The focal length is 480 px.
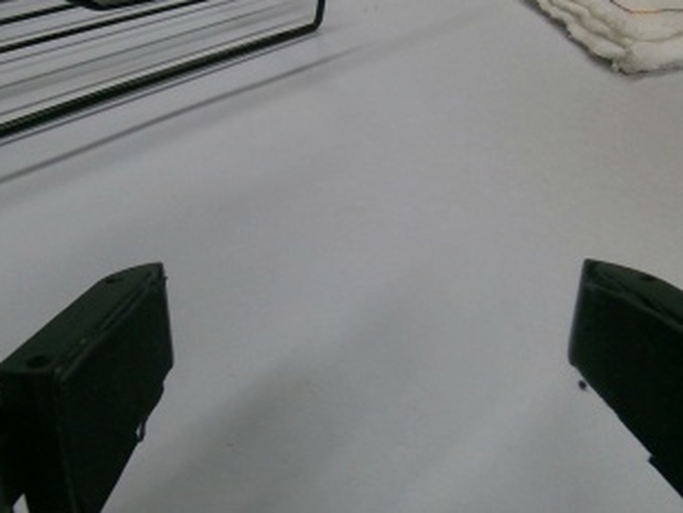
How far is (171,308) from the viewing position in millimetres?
151

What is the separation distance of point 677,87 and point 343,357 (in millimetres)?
260

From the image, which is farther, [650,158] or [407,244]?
[650,158]

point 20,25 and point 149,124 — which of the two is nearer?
point 149,124

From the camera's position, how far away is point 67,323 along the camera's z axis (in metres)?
0.069

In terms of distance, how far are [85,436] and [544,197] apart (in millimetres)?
193

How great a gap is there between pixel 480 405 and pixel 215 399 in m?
0.078

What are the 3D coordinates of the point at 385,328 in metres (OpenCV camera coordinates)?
(0.014, 0.023, 0.157)

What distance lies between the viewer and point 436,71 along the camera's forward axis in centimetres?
25.6

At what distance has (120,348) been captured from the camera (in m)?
0.071

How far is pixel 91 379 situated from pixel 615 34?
1.081ft

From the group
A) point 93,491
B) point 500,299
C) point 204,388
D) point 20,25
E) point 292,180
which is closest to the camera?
point 93,491

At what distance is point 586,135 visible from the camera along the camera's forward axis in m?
0.237

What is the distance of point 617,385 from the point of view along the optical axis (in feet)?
0.279

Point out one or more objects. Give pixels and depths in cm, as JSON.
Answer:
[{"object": "cloth", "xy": [657, 29], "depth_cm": 28.0}]

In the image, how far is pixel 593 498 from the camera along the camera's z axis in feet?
0.438

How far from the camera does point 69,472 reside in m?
0.061

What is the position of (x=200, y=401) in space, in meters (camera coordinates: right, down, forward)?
(-0.040, 0.041, 0.135)
